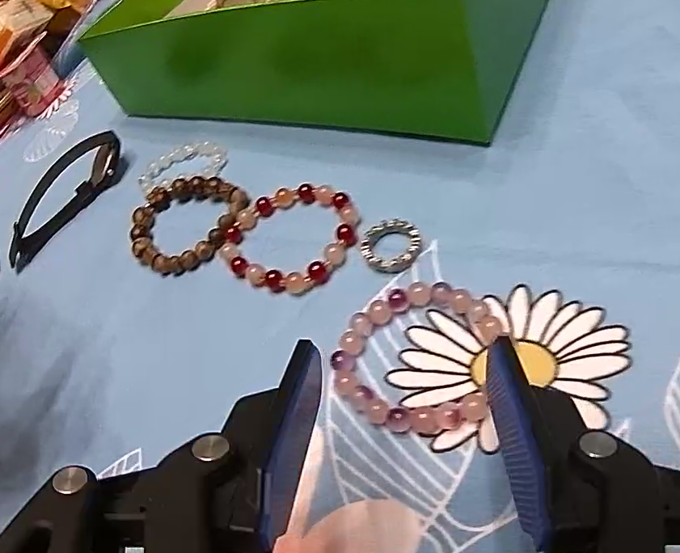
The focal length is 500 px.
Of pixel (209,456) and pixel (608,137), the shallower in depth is pixel (209,456).
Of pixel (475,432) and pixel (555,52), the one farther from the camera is pixel (555,52).
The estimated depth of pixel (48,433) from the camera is 20 cm.
